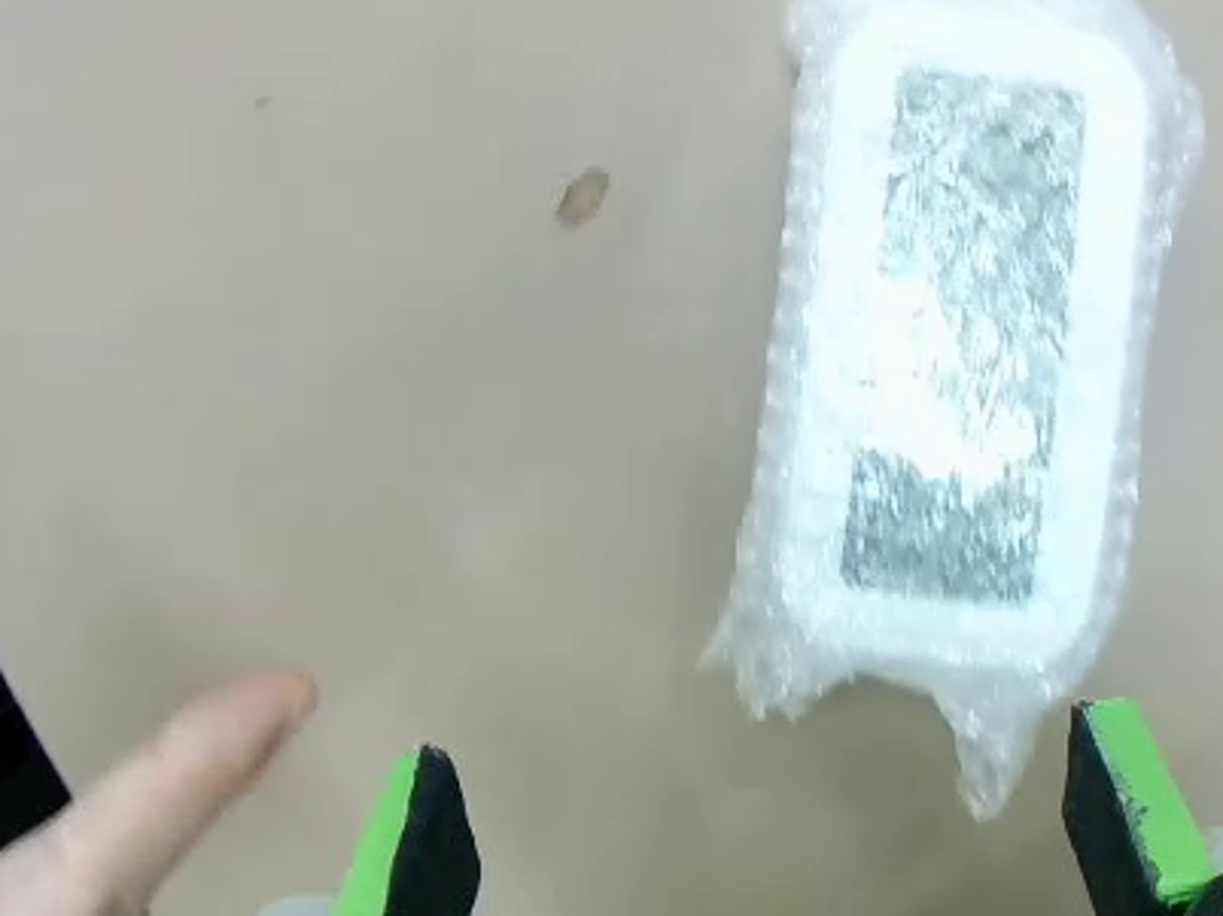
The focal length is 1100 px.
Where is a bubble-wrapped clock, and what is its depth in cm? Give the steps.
Location: (972, 357)
Edge pixels: (771, 334), (1142, 399)
Apparent span = √((1142 − 771)² + (399 − 334)²) = 377 px
True span ≈ 8.0 cm
Distance from the camera = focal length × true span / apparent span = 1100 × 8.0 / 377 = 23.3 cm
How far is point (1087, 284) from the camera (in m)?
0.22
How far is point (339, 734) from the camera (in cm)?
29.2
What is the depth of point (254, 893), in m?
0.30
